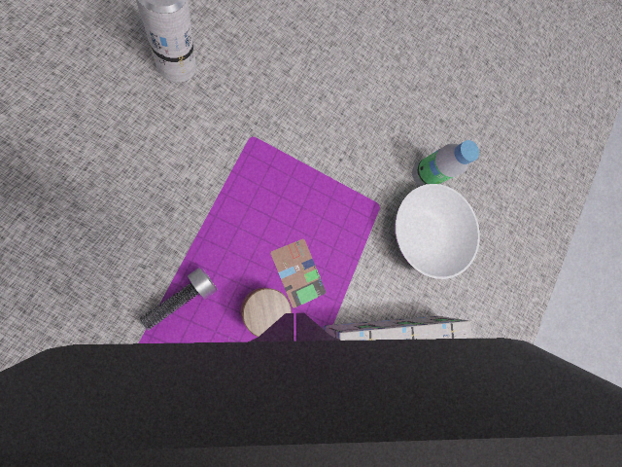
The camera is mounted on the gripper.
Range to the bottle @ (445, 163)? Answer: 0.473m.
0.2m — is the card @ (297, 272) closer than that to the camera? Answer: No
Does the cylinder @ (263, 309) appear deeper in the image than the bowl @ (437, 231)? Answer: No
